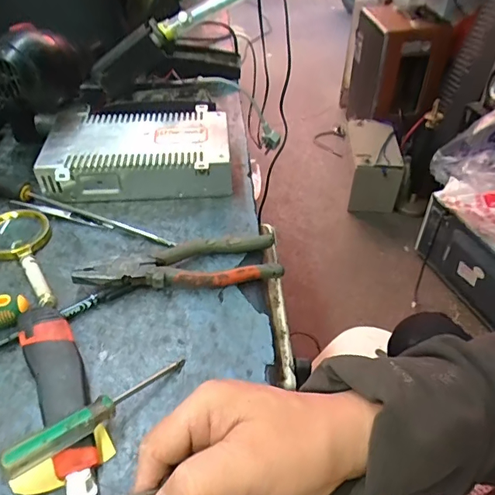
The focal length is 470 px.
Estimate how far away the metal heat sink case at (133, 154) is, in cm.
56.7
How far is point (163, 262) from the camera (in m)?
0.44
